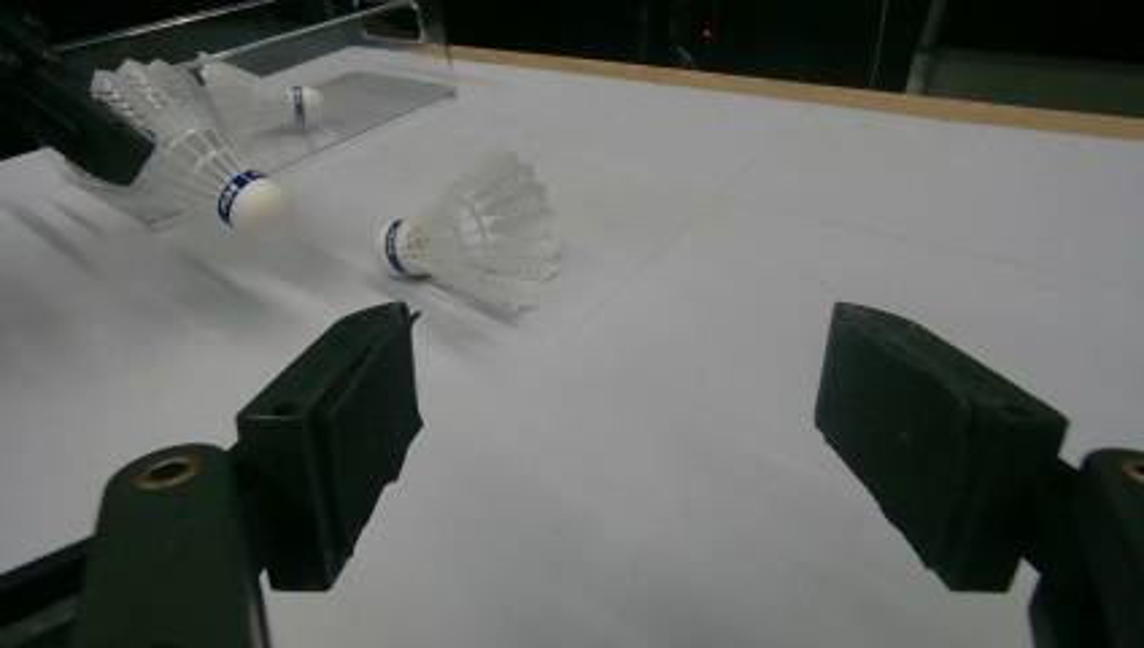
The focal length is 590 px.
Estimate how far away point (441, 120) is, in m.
0.429
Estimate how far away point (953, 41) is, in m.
1.417
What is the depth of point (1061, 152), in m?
0.298
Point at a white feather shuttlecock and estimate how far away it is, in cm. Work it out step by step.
Pixel: (260, 103)
Opposite edges: (246, 136), (264, 79)
Size in pixels = √((264 - 246)² + (136 - 79)²) = 60 px
Real size ≈ 3.5 cm
Distance = focal length × real size / size in pixels = 590 × 3.5 / 60 = 34.4 cm
